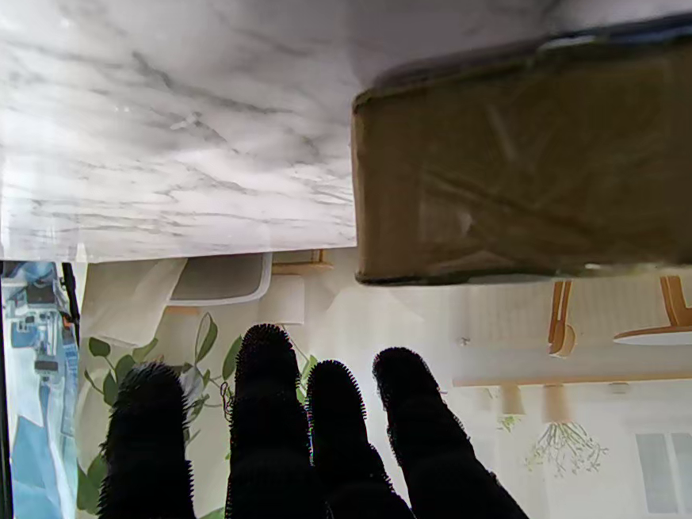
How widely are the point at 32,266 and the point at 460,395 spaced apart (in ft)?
4.414

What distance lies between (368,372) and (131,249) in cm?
32.4

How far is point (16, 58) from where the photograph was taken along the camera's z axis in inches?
3.38

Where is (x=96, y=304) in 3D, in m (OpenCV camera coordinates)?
(-0.372, 0.068, 0.670)

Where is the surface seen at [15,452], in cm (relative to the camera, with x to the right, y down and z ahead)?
(-103.2, 60.6, 139.7)

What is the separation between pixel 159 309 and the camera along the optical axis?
0.657 metres

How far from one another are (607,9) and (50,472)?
173.6 centimetres

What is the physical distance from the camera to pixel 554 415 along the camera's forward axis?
563 millimetres

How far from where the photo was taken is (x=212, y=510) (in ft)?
1.853

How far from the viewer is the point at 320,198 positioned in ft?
0.751

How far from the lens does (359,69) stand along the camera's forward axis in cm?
9.1

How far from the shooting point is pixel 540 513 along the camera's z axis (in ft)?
1.749

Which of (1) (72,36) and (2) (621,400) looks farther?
(2) (621,400)

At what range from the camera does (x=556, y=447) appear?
0.551 meters

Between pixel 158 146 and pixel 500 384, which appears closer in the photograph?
pixel 158 146

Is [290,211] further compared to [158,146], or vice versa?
[290,211]

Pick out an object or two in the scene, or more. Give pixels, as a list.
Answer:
- brown package (575, 151)

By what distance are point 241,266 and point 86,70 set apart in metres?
0.542
